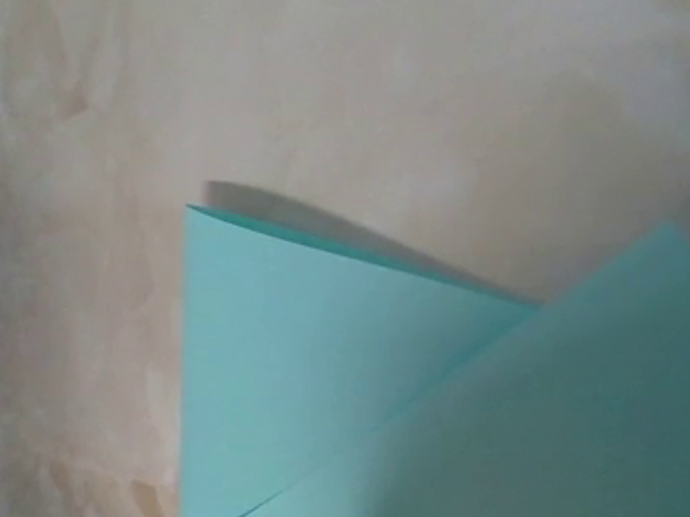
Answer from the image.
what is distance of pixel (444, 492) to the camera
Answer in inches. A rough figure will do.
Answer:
3 in.
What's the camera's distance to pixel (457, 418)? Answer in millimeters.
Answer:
79 mm.
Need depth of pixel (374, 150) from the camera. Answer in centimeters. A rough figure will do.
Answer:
9 cm.
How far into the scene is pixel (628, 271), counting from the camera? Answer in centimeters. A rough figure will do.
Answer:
6 cm.
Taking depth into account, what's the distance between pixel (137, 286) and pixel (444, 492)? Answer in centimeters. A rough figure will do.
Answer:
7 cm.
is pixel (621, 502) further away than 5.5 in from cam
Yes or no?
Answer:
No.
